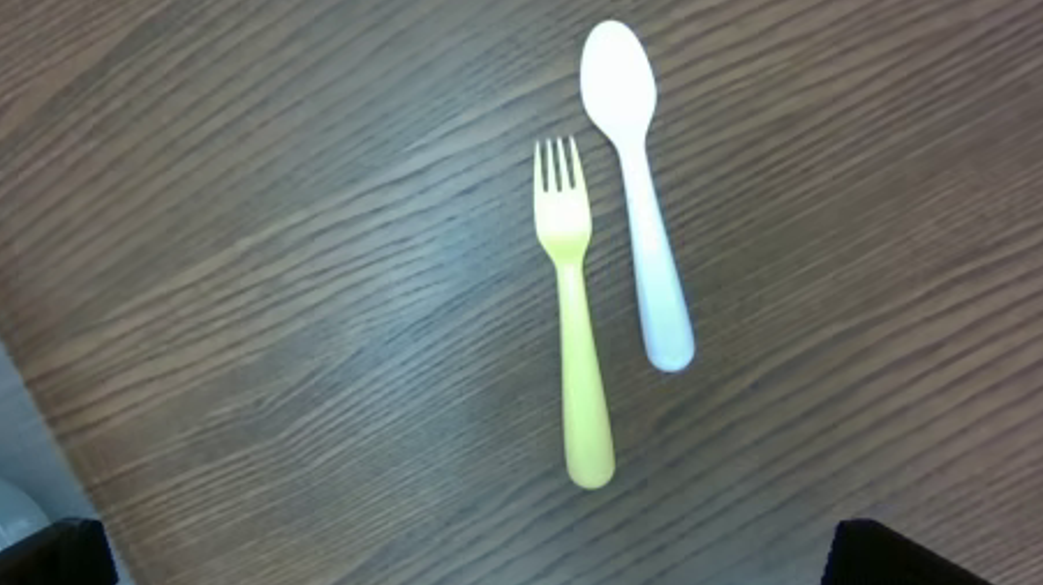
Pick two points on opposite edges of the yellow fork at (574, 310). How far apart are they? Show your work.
Physical span: about 16.2 cm
Edges: (553, 142), (598, 486)
Span in the image = sqrt((598 - 553)^2 + (486 - 142)^2) = 347 px
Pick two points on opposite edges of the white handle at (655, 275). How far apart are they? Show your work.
Physical span: about 10.4 cm
Edges: (630, 148), (675, 370)
Span in the image = sqrt((675 - 630)^2 + (370 - 148)^2) = 227 px
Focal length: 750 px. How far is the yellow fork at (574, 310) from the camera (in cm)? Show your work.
Depth = focal length * physical span / span in the image = 750 * 16.2 / 347 = 35.0 cm
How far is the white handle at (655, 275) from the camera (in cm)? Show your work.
Depth = focal length * physical span / span in the image = 750 * 10.4 / 227 = 34.4 cm
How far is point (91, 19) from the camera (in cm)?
37.2
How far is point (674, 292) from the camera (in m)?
0.342
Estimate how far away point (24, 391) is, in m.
0.375
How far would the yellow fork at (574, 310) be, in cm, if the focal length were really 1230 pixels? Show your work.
Depth = focal length * physical span / span in the image = 1230 * 16.2 / 347 = 57.4 cm
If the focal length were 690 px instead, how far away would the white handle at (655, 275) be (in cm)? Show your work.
Depth = focal length * physical span / span in the image = 690 * 10.4 / 227 = 31.6 cm
